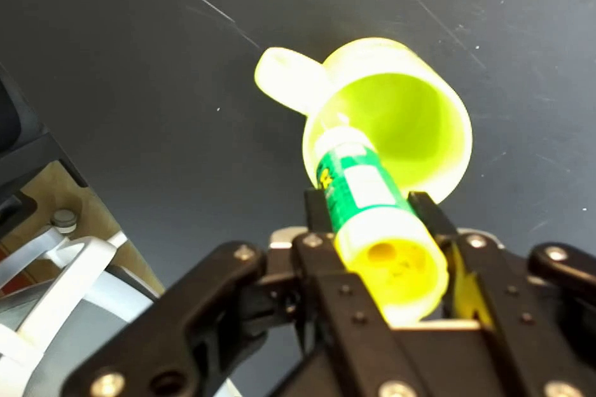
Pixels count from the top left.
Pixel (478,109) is 0.0 cm above the work surface.
